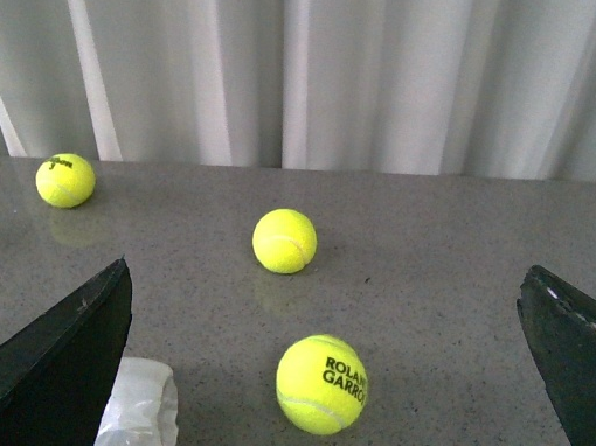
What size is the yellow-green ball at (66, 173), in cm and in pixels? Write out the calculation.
Physical size ≈ 6.5 cm
Endpoints: (66, 154), (66, 207)
Apparent size = 207 − 154 = 53 px
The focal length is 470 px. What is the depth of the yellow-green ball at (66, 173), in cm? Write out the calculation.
Distance from the camera = focal length × physical size / apparent size = 470 × 6.5 / 53 = 57.6 cm
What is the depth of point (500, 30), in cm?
60.5
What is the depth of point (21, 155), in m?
0.712
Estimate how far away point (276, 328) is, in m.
0.435
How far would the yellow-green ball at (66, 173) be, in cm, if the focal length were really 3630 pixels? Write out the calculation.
Distance from the camera = focal length × physical size / apparent size = 3630 × 6.5 / 53 = 445.2 cm
